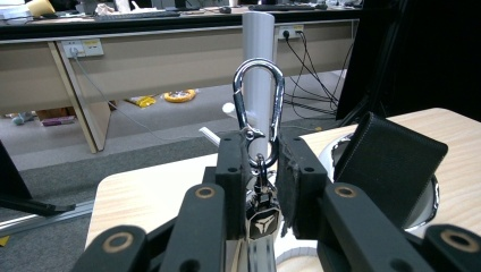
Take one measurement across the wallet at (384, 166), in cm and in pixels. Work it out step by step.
True size ≈ 9.8 cm
Edge pixels: (346, 148), (425, 187)
Size in pixels = √((425 − 346)² + (187 − 148)²) = 88 px
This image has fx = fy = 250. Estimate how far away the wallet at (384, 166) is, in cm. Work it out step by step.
Distance from the camera = focal length × true size ÷ size in pixels = 250 × 9.8 ÷ 88 = 27.8 cm
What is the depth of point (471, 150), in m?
0.468
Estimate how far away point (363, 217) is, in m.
0.060
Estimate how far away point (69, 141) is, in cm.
170.1
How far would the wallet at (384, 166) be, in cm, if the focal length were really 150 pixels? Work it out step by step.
Distance from the camera = focal length × true size ÷ size in pixels = 150 × 9.8 ÷ 88 = 16.7 cm
